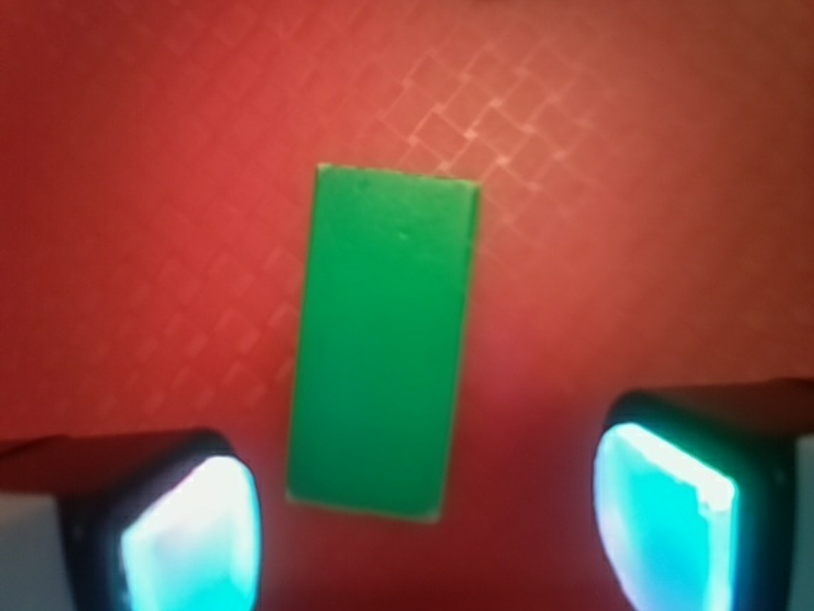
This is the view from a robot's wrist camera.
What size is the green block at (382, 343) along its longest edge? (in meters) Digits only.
0.061
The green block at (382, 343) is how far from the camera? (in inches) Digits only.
3.3
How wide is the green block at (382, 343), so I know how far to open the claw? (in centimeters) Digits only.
2.9
